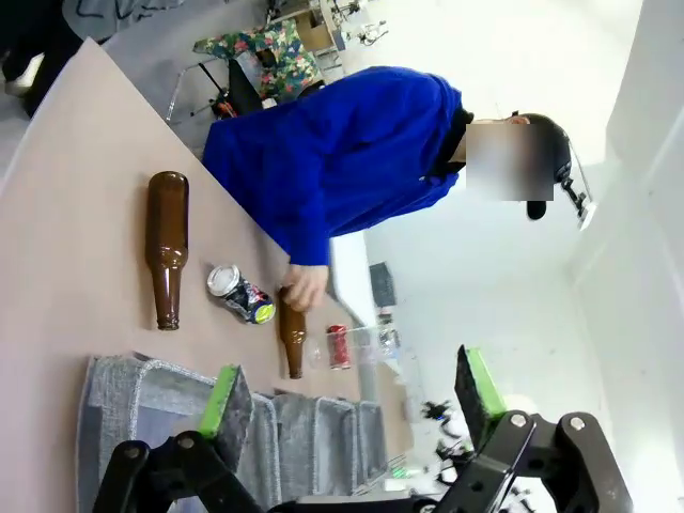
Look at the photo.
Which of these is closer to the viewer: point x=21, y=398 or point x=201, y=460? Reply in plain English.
The nearer one is point x=201, y=460.
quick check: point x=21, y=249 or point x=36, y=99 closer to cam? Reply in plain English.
It's point x=21, y=249.
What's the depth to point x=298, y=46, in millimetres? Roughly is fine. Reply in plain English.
Somewhere near 2036 millimeters.
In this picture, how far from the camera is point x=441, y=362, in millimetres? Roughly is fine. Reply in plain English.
That's 3650 millimeters.
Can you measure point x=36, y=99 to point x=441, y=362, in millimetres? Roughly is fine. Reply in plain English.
roughly 3708 millimeters
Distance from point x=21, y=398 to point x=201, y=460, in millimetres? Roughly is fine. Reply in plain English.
Best guess: 277 millimeters.
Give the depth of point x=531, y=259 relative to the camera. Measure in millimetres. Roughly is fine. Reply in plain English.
3644 millimeters.
